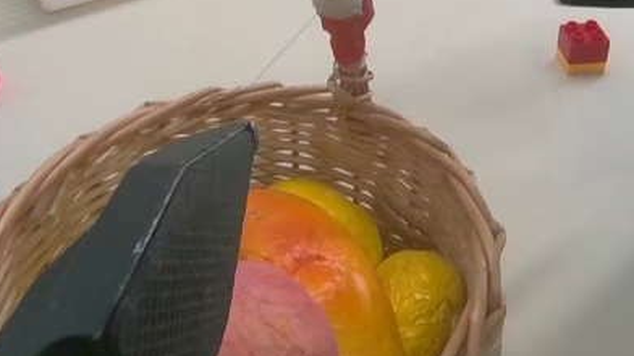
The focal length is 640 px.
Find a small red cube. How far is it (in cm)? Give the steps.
Position in the image: (583, 44)
Endpoints: (583, 21), (583, 75)
Size in the image = 75 - 21 = 54 px
Actual size ≈ 4.2 cm
Distance from the camera = focal length × actual size / size in the image = 640 × 4.2 / 54 = 49.8 cm
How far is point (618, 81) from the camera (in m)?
0.49
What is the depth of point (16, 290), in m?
0.23
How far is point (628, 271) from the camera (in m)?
0.33
